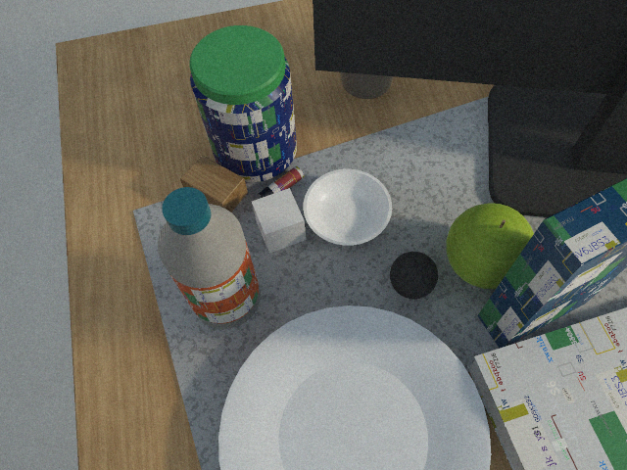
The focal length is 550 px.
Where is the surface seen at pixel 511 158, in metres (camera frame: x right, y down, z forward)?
(0.203, -0.079, 0.563)

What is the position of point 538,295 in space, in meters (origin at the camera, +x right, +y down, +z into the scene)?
(0.157, 0.042, 0.382)

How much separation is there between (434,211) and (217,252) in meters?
0.247

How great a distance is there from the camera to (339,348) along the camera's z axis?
477 mm

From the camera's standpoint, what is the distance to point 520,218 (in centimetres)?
46.7

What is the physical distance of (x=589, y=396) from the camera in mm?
431

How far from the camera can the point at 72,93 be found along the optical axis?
63.7cm

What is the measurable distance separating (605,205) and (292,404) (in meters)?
0.283

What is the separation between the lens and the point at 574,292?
403 mm

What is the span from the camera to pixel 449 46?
0.473 meters

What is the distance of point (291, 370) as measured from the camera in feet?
1.538

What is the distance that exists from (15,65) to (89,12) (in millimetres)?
268

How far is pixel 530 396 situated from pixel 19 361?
42.79 inches

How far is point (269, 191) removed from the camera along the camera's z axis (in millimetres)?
548
